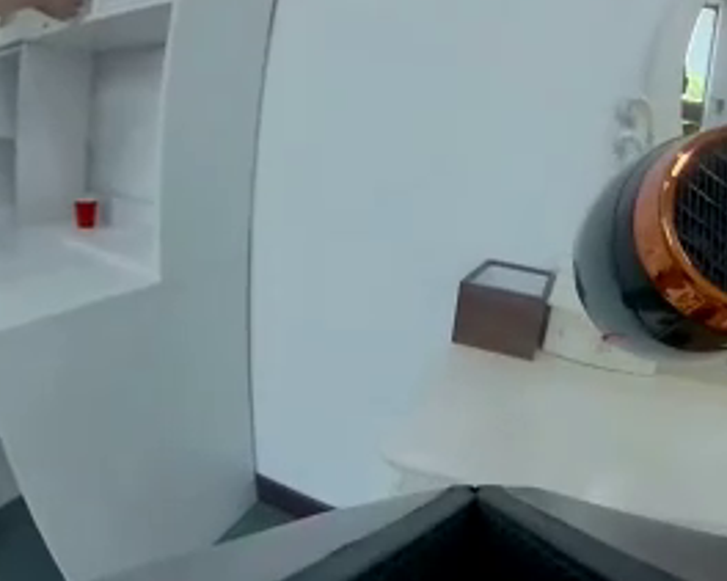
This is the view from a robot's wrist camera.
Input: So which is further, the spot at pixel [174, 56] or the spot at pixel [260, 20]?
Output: spot at pixel [260, 20]
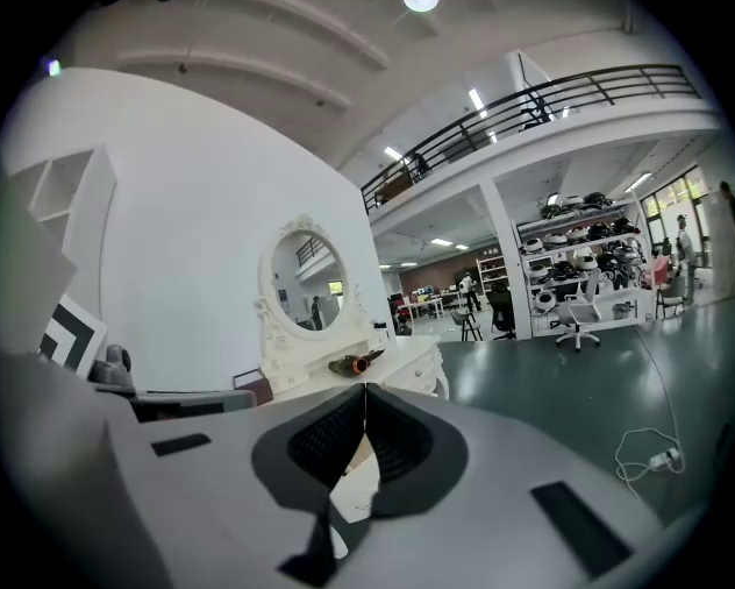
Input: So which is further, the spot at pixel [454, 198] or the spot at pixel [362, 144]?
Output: spot at pixel [362, 144]
